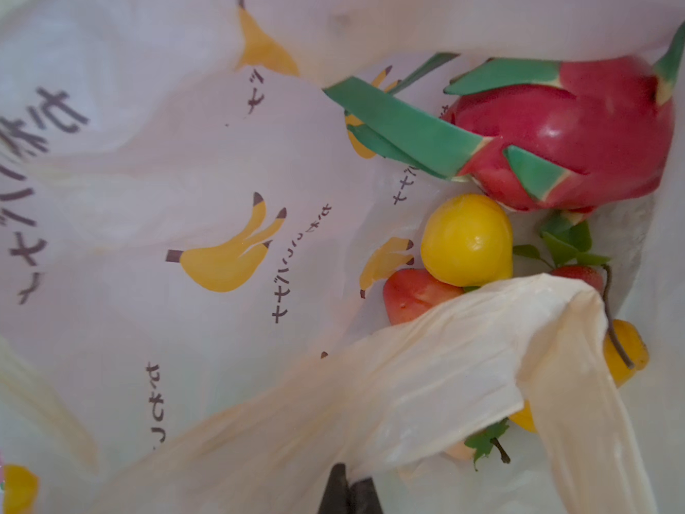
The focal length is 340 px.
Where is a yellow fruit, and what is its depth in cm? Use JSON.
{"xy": [467, 240], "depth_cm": 21.3}
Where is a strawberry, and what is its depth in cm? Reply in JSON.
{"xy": [413, 290], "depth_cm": 25.8}
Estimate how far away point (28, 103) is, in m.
0.070
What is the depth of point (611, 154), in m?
0.172
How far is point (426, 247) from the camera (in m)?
0.231
